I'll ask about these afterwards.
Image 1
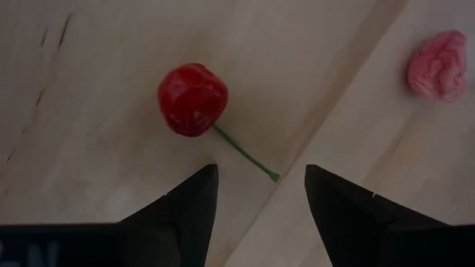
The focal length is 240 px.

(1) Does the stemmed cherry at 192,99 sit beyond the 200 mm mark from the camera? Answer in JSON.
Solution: {"value": false}
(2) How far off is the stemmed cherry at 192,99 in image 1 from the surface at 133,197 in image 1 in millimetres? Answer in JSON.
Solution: {"value_mm": 54}
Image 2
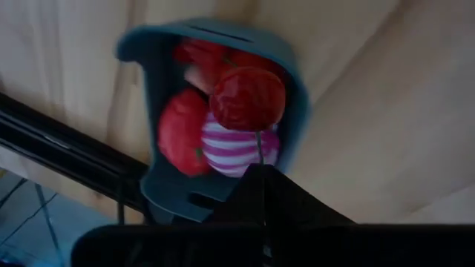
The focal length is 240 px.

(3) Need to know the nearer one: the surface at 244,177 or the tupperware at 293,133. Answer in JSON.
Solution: {"value": "surface at 244,177"}
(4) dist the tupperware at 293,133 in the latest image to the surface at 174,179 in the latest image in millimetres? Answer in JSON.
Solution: {"value_mm": 119}
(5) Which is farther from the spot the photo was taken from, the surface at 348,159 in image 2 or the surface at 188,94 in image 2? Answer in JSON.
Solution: {"value": "surface at 348,159 in image 2"}
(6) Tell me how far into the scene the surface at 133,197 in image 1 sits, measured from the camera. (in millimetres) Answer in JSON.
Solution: {"value_mm": 100}
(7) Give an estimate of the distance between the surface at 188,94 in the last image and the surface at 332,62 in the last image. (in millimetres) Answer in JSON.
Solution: {"value_mm": 99}
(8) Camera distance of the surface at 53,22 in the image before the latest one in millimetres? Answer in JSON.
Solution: {"value_mm": 75}
